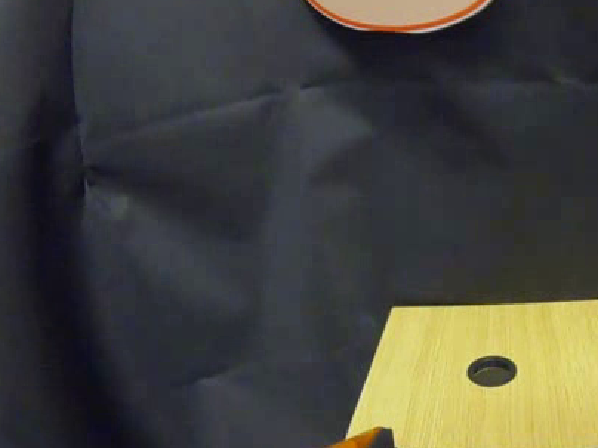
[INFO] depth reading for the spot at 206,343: 388 millimeters
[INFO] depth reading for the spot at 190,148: 338 millimeters
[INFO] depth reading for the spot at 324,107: 311 millimeters
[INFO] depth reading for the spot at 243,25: 298 millimeters
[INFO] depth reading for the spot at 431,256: 341 millimeters
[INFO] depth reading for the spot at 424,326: 347 millimeters
